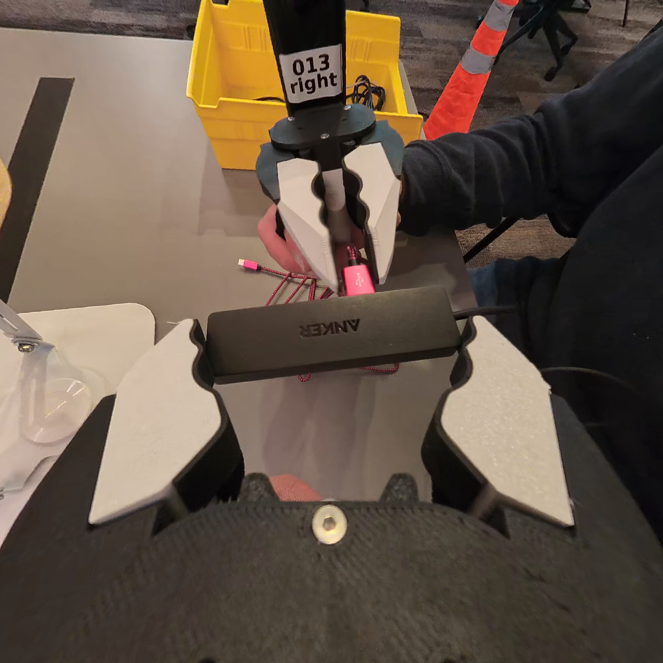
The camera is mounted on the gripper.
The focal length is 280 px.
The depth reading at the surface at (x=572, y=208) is 36.3 centimetres.
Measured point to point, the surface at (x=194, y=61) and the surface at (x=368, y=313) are 41.6 centimetres apart.
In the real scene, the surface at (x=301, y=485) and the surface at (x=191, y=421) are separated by 25.4 centimetres, point to point.
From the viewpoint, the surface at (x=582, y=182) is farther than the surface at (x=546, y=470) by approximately 26.9 centimetres.
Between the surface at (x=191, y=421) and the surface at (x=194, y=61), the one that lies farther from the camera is the surface at (x=194, y=61).
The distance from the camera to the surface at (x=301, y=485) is 28.7 centimetres.
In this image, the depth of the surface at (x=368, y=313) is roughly 12.1 centimetres.
